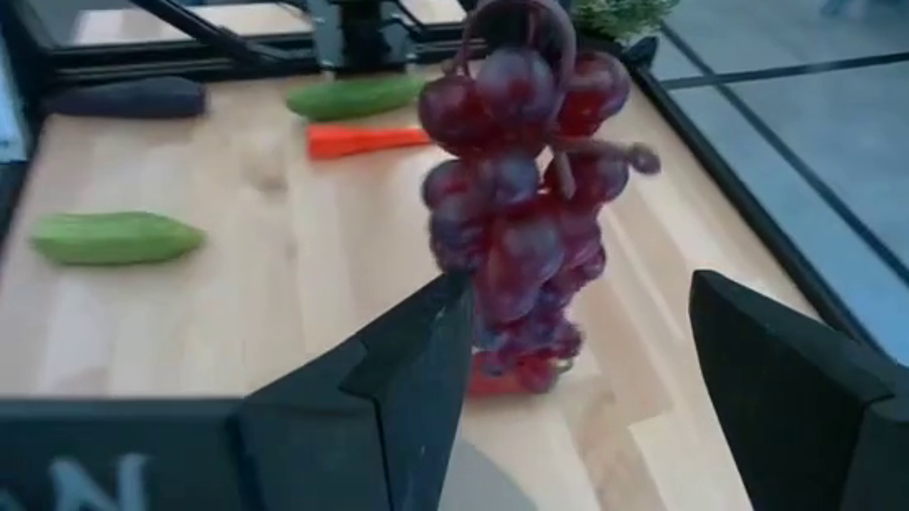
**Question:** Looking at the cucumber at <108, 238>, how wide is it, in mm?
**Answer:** 44

